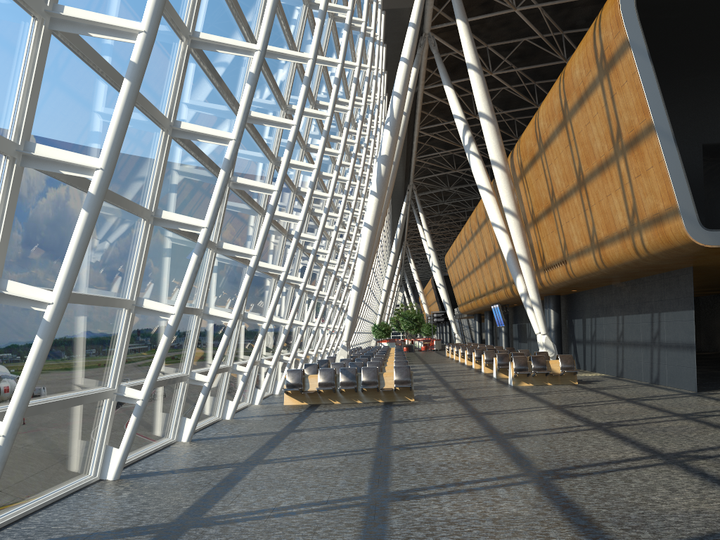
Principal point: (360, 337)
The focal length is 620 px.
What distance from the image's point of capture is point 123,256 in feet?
23.8

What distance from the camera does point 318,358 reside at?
29.2 metres

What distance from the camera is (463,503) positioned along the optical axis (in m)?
6.07

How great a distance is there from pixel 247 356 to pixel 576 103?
9771 millimetres

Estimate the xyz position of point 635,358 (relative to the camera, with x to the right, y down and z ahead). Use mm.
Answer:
(8291, 652, 18670)

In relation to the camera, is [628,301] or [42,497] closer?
[42,497]

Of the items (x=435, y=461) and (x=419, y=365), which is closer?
(x=435, y=461)

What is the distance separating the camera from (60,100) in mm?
5444

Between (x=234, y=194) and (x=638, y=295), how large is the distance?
12.8m

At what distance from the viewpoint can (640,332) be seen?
717 inches

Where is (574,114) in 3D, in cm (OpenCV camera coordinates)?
(515, -536, 1490)

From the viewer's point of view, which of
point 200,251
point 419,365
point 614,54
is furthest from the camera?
point 419,365

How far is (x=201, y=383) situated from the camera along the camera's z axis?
10388mm

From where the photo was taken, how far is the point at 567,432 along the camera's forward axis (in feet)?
32.7

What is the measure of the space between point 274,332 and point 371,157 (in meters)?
9.67

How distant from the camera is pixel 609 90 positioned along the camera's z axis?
41.7 feet

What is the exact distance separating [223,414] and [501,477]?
7531 mm

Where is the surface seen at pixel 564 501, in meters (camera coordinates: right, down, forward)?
(1.97, 1.59, 5.99)

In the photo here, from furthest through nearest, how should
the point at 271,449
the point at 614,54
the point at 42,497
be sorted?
the point at 614,54
the point at 271,449
the point at 42,497

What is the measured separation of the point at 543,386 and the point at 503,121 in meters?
35.2

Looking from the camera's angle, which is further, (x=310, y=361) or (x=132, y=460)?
(x=310, y=361)

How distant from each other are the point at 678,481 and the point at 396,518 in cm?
319

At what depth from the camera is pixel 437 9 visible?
92.9ft
